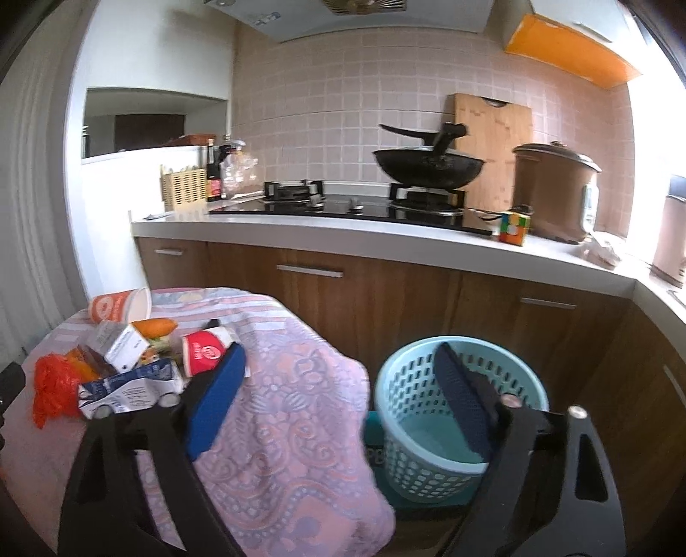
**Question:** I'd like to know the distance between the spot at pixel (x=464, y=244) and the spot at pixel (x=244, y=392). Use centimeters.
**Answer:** Roughly 39.7 centimeters in a straight line.

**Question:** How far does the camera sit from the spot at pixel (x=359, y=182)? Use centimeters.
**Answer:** It's 100.2 centimeters away.

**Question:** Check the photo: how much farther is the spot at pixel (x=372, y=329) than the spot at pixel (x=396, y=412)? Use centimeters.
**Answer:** The gap is 11.6 centimeters.

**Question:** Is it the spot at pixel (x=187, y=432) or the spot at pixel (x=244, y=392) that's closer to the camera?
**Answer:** The spot at pixel (x=187, y=432).

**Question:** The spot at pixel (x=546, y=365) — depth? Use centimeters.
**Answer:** It's 45.3 centimeters away.

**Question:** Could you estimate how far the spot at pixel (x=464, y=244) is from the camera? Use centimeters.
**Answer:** Roughly 41.4 centimeters.

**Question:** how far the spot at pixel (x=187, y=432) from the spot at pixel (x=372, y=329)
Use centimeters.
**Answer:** ~50.7 centimeters

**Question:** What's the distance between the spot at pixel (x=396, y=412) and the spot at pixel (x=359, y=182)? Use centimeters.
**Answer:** 84.6 centimeters or so.

